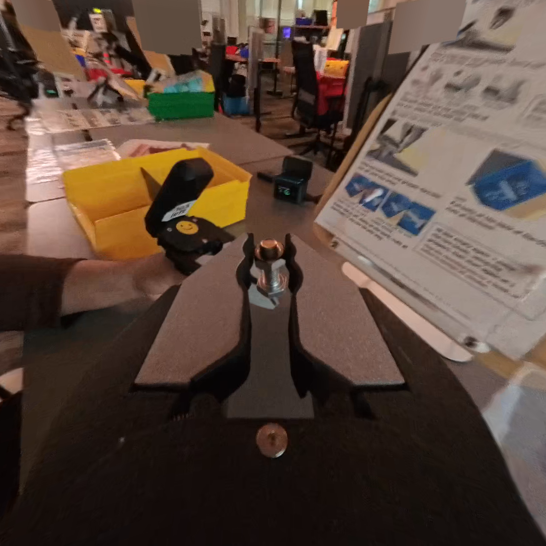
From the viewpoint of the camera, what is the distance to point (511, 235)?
26.3cm

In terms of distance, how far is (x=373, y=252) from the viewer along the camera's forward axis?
348 millimetres

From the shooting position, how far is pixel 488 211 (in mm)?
274

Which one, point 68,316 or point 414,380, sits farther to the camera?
point 68,316

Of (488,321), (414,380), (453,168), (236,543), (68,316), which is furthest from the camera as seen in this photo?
(68,316)

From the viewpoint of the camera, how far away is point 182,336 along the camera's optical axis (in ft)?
0.250

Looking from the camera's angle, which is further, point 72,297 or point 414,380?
point 72,297

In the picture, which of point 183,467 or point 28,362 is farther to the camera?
point 28,362

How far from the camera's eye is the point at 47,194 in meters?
0.597

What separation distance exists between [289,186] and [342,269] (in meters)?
0.261

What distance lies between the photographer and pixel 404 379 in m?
0.067

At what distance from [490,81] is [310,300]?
1.202 ft

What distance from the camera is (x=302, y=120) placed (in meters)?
2.631

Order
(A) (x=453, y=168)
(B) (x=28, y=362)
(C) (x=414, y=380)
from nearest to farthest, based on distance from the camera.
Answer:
(C) (x=414, y=380) < (A) (x=453, y=168) < (B) (x=28, y=362)

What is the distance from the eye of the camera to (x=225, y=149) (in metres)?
0.876

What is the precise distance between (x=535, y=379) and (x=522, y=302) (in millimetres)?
71

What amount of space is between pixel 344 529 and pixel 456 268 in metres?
0.319

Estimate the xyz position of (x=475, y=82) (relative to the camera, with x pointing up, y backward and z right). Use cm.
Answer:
(21.6, -28.6, 22.9)

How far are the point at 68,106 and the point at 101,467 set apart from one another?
1.705 meters

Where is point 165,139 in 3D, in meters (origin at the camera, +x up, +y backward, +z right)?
(0.495, -0.927, -0.395)

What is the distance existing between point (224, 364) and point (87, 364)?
13.37 inches

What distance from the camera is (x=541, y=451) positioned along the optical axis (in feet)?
0.940

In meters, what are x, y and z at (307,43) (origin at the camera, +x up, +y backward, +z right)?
(1.946, -2.103, 0.291)
